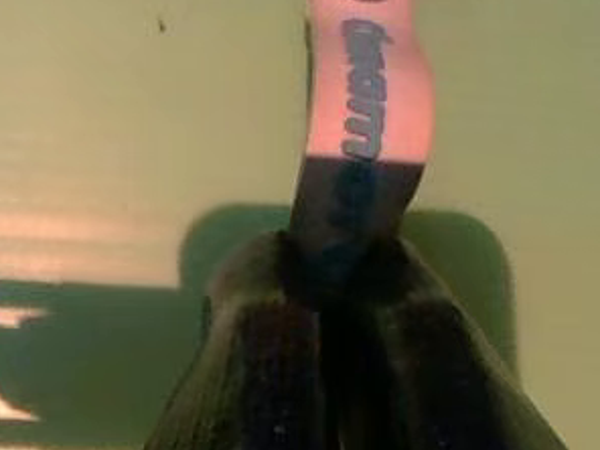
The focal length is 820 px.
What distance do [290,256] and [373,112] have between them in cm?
2.4

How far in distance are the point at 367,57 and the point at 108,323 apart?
0.154 ft

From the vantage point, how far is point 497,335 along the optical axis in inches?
4.21

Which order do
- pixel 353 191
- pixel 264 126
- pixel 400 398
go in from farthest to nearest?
pixel 264 126 > pixel 353 191 > pixel 400 398

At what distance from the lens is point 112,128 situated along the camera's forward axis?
0.111 meters

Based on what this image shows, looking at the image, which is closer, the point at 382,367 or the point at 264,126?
the point at 382,367

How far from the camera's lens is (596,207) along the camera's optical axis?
0.119 metres

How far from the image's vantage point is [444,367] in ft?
0.234

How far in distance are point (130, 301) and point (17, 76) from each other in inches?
1.39

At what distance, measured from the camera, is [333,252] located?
10.3 centimetres

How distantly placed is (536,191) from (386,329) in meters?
0.045

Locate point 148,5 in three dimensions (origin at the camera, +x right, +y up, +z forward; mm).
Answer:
(-22, 32, 117)

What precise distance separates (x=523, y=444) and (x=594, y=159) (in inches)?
2.65

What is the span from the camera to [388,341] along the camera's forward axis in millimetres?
80

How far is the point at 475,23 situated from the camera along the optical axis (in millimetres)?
125

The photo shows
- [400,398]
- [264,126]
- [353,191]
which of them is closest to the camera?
[400,398]

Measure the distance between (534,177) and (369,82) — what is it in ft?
0.124

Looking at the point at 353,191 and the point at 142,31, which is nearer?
the point at 353,191

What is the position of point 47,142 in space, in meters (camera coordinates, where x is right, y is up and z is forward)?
(-0.034, 0.011, 0.109)

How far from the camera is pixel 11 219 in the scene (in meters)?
0.106

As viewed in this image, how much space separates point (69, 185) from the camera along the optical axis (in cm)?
10.8

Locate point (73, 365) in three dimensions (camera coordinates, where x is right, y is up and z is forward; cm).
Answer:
(-2.9, -1.8, 10.4)

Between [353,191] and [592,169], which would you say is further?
[592,169]
